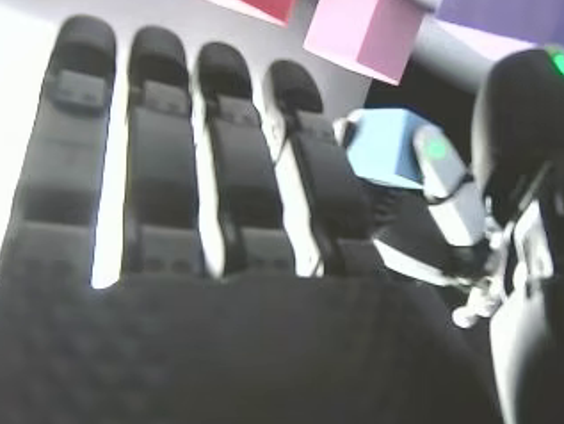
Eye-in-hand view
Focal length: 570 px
Can you tell how far pixel x=287, y=45 is from the camera, in centimetres?

66.4 cm

As seen in the photo, which lies farther from the camera: pixel x=171, y=0 or pixel x=390, y=8?

Pixel x=171, y=0

Find the distance between pixel x=401, y=2 and the camera. (in centimetres)

43.2 cm

Estimate the camera's range to pixel x=6, y=73. (in centimetres)

48.1 cm

Estimate the distance that separates pixel x=390, y=8 and pixel x=6, y=73. (in centimetres)

31.5 cm

